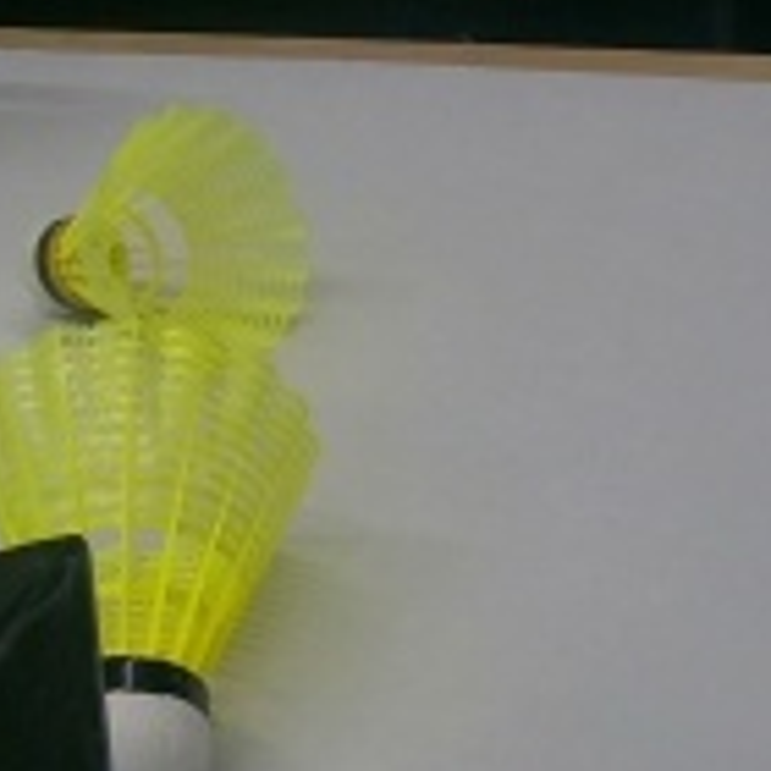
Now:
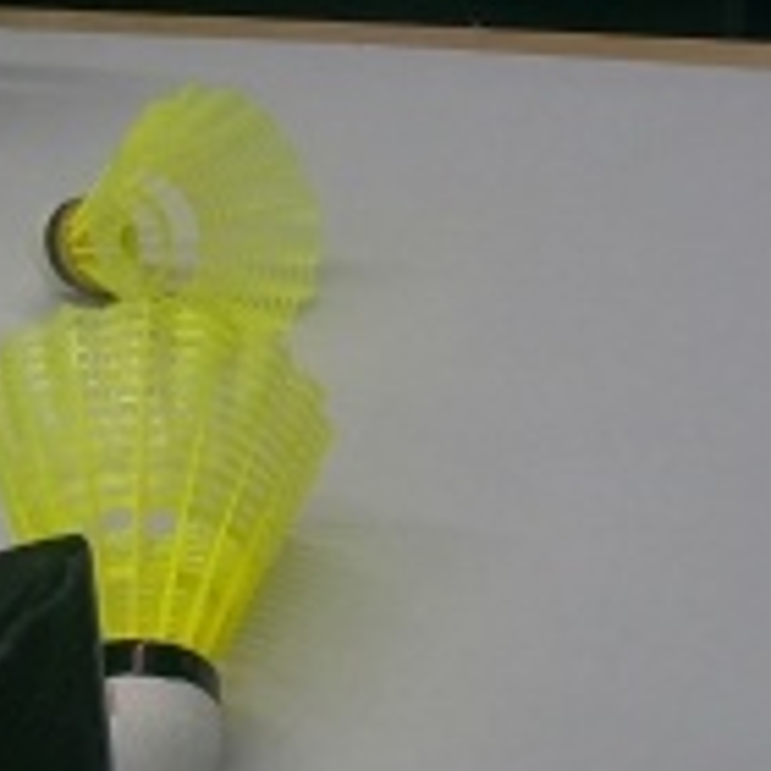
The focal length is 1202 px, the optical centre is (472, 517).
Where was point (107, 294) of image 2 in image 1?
[96, 312]
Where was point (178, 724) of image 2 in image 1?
[168, 739]
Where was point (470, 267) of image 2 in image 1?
[458, 281]
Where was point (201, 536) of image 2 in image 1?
[190, 552]
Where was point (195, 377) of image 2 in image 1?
[182, 394]
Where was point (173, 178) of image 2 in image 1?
[161, 197]
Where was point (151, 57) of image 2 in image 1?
[141, 76]
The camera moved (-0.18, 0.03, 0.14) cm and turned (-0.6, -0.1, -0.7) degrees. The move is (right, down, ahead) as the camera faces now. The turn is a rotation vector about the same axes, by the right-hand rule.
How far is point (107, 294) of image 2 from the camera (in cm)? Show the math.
Same point in image 1: (96, 312)
Lens distortion: small
With the camera's turn undone = (96, 312) rotated by (0.6, 0.1, 0.7) degrees = (100, 295)
Parallax in x = 100 - 107 = -7 px, too small to triangulate
Depth by eye ≈ 33.0 cm
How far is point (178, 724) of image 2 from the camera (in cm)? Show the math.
Same point in image 1: (168, 739)
Lens distortion: small
With the camera's turn undone = (168, 739) rotated by (0.6, 0.1, 0.7) degrees = (168, 722)
Parallax in x = 168 - 178 = -10 px
Pixels from centre = 168 - 472 = -304 px
Depth = (focal length * move right - pixels from centre * move ahead) / parallax = (1202 * (-0.18) - (-304) * 0.14) / (-10) = (-216.36 - (-42.56)) / (-10) = -173.8 / (-10) = 17.4 cm
